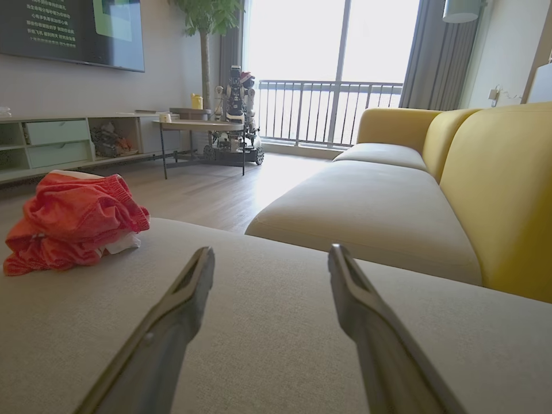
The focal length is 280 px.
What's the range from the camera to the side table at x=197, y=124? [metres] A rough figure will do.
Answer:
around 2.41 m
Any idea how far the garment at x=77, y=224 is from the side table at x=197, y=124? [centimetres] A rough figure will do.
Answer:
around 219 cm
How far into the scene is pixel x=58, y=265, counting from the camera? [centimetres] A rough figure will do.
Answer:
around 38 cm
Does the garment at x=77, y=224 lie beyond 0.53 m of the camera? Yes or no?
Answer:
no
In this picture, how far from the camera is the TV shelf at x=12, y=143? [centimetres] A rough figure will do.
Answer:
around 177 cm
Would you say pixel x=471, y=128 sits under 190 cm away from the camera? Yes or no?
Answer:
yes
